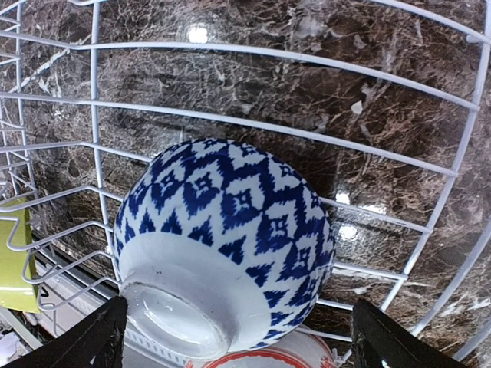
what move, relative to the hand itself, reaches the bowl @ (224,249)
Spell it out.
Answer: Left by zero centimetres, up by three centimetres, forward by zero centimetres
